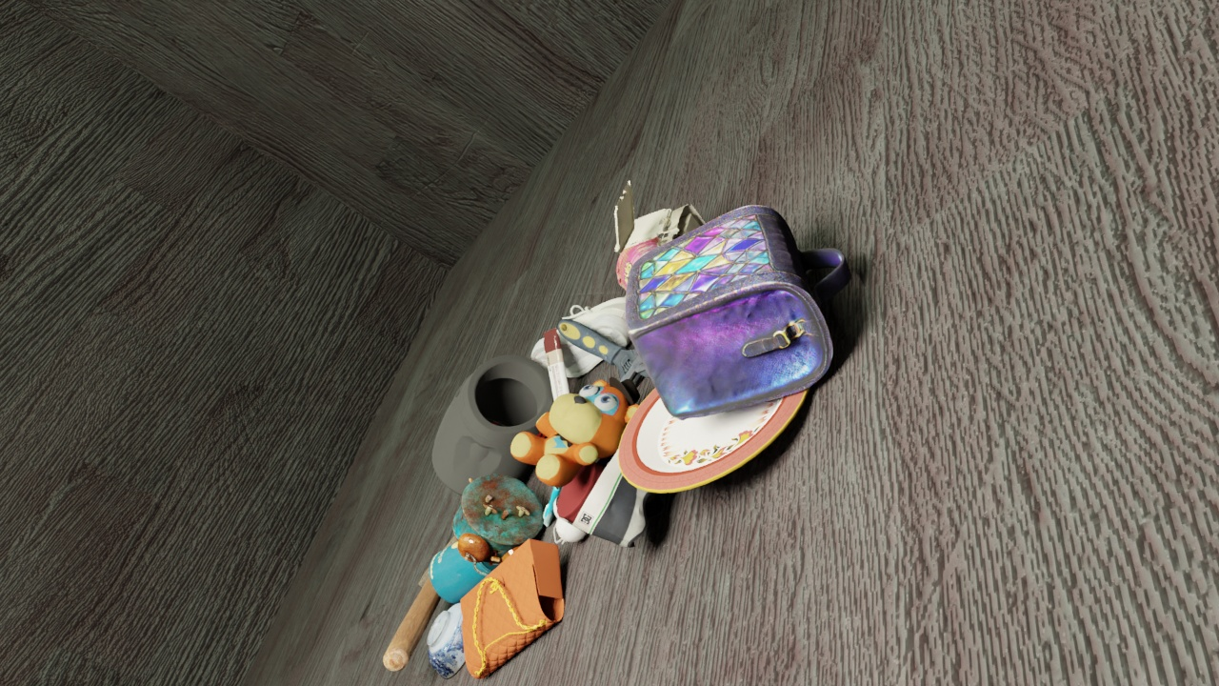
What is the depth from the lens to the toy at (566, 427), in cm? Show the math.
Opposite edges: (535, 474), (625, 391)
Physical span across the view ≈ 15.4 cm
Span in pixels = √((625 - 535)² + (474 - 391)²) = 122 px
Focal length ≈ 870 px
Distance = focal length · physical span / span in pixels = 870 · 15.4 / 122 = 109.8 cm
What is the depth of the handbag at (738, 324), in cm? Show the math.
Opposite edges: (625, 280), (848, 280)
Physical span across the view ≈ 23.0 cm
Span in pixels = 848 - 625 = 223 px
Distance = focal length · physical span / span in pixels = 870 · 23.0 / 223 = 89.7 cm
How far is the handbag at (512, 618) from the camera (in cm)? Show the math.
Opposite edges: (554, 544), (473, 676)
Physical span across the view ≈ 19.6 cm
Span in pixels = √((554 - 473)² + (676 - 544)²) = 155 px
Distance = focal length · physical span / span in pixels = 870 · 19.6 / 155 = 110.0 cm
